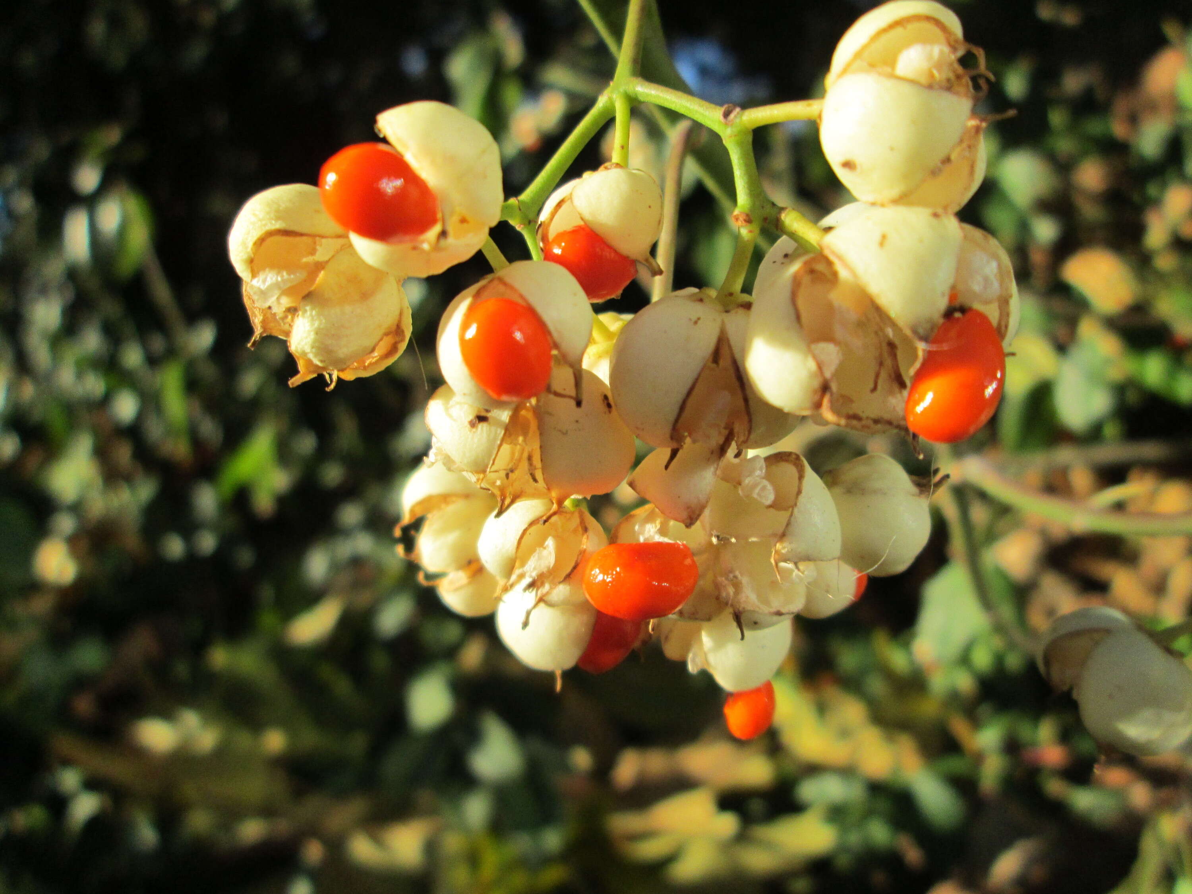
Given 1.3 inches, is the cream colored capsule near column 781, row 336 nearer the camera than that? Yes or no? no
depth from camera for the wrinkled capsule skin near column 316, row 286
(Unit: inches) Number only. 2.1
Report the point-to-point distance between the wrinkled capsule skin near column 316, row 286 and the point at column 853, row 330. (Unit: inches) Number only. 1.0
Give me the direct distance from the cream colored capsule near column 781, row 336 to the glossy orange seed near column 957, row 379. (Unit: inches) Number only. 0.3
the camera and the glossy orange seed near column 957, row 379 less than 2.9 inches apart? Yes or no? yes
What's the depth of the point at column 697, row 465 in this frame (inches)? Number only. 2.0
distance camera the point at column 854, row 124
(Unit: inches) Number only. 1.8
